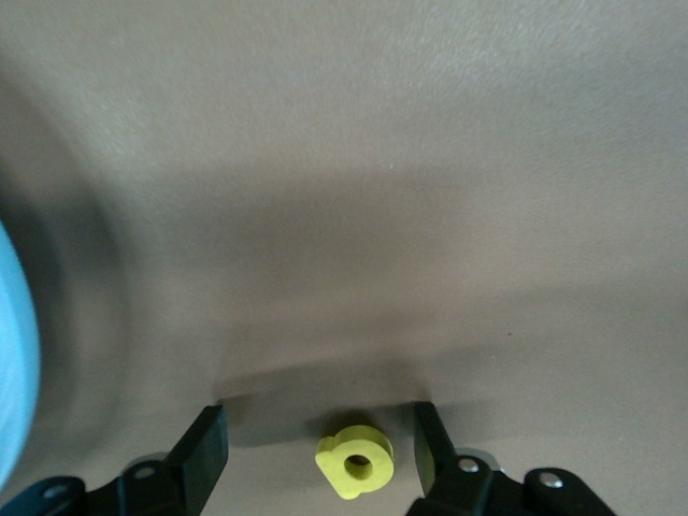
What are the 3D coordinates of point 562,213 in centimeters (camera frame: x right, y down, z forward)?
(6.5, -1.5, 12.5)

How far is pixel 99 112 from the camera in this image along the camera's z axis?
0.120m

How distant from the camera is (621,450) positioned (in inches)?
5.95

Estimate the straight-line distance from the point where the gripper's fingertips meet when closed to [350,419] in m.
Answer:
0.019

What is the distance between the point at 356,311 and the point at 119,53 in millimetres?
102

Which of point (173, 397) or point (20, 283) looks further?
point (173, 397)

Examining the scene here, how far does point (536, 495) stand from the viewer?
0.318 feet

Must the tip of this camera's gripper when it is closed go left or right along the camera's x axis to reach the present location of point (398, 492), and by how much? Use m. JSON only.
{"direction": "right", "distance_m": 0.030}

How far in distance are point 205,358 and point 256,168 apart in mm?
68

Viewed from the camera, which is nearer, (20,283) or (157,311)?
(20,283)

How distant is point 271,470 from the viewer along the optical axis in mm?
158

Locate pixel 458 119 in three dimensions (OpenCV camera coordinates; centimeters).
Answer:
(3.2, -4.1, 11.8)

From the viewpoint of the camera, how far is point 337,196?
0.126 metres

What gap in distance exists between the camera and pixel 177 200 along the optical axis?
0.418 feet

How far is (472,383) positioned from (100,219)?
0.438 feet

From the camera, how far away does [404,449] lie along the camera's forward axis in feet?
0.503

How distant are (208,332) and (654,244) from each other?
14.5cm

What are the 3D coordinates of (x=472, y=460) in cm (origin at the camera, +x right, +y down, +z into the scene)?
(3.3, 5.3, 11.1)

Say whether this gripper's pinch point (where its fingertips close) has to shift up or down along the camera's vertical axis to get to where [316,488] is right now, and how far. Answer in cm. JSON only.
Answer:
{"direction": "down", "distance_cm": 2.5}

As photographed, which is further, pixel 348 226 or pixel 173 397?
pixel 173 397

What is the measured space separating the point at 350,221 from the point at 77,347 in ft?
0.342

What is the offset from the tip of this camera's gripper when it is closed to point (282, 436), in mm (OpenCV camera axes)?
(-14, 2, -11)

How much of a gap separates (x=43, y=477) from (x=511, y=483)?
17.0cm

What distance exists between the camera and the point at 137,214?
5.07 inches

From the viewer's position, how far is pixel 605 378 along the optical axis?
14.2cm
